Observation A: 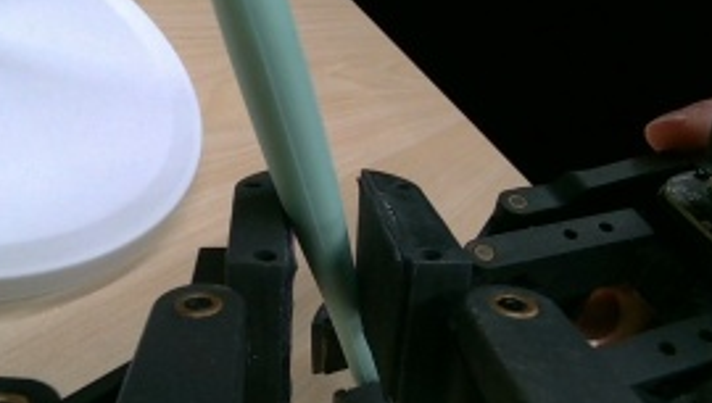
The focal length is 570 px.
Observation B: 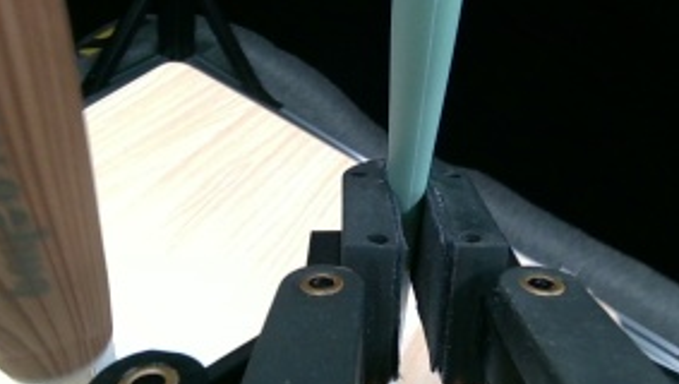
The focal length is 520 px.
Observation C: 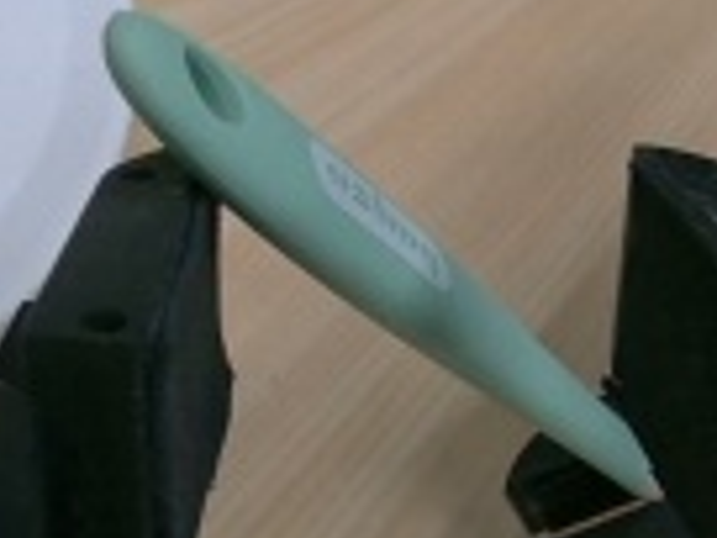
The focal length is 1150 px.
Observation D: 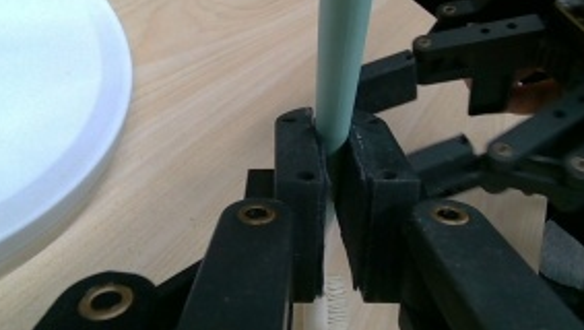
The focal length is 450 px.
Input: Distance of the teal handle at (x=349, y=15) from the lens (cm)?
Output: 7.4 centimetres
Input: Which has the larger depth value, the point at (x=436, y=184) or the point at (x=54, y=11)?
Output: the point at (x=54, y=11)
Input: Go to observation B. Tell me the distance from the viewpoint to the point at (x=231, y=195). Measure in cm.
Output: 53.3 centimetres
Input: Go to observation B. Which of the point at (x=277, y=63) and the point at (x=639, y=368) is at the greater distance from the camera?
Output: the point at (x=277, y=63)
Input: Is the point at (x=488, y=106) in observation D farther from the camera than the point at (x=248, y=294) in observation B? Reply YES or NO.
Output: NO
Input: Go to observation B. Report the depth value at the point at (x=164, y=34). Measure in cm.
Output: 155.3 centimetres
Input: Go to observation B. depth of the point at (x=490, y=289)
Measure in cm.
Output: 8.2 centimetres
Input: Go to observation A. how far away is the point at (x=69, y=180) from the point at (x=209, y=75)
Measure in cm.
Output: 13.2 centimetres
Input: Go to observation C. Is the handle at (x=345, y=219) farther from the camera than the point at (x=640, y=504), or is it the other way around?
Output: the point at (x=640, y=504)
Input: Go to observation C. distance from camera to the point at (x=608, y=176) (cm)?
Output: 28.3 centimetres
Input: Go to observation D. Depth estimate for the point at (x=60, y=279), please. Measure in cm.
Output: 15.1 centimetres
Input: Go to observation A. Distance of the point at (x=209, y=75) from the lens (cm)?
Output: 29.8 centimetres
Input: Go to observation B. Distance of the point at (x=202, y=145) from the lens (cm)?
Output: 57.0 centimetres
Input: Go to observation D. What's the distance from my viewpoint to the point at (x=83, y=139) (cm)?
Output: 17.3 centimetres
